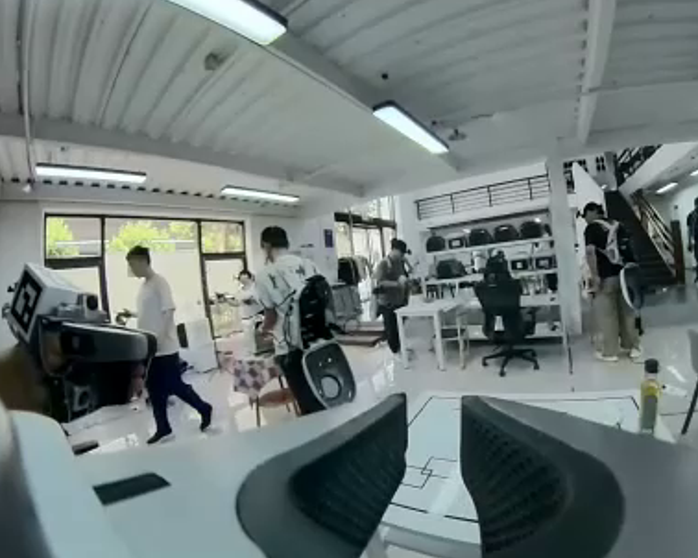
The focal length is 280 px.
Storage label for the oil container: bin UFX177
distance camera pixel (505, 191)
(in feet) 16.6 feet.
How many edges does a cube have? A cube has 12 edges.
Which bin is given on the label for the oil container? The label gives bin UFX177.
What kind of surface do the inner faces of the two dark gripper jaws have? They have a ridged, textured surface.
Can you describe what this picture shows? Several people walk or stand around a bright white room with shelves, tables and an office chair, seen past dark gripper jaws over a table.
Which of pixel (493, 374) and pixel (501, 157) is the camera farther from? Pixel (501, 157).
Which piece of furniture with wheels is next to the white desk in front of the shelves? a black office chair
